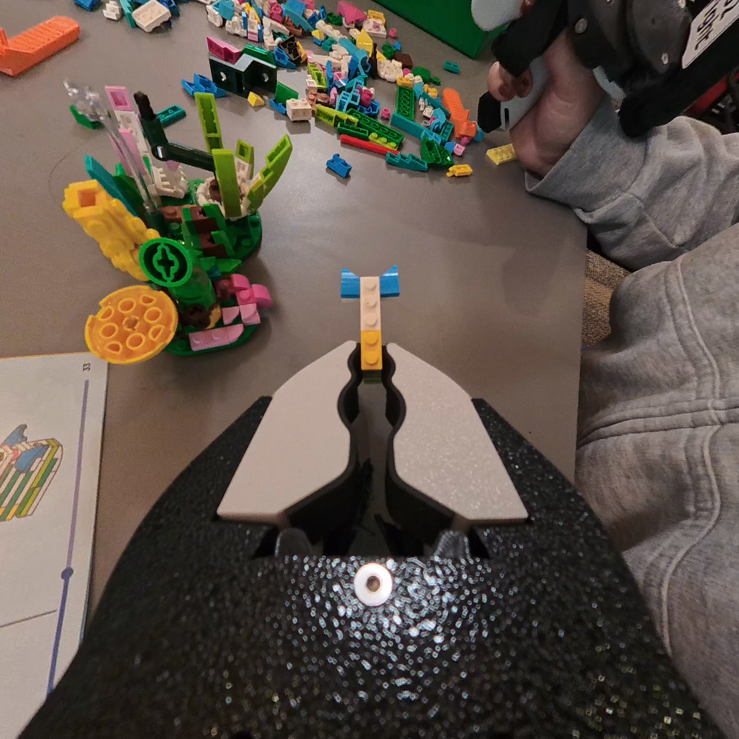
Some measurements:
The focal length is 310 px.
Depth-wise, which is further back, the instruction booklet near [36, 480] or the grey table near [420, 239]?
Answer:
grey table
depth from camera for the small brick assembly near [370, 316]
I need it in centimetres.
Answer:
12.2
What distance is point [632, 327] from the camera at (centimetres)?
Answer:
20.7
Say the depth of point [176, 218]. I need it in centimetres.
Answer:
15.6
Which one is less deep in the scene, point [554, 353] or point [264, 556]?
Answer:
point [264, 556]
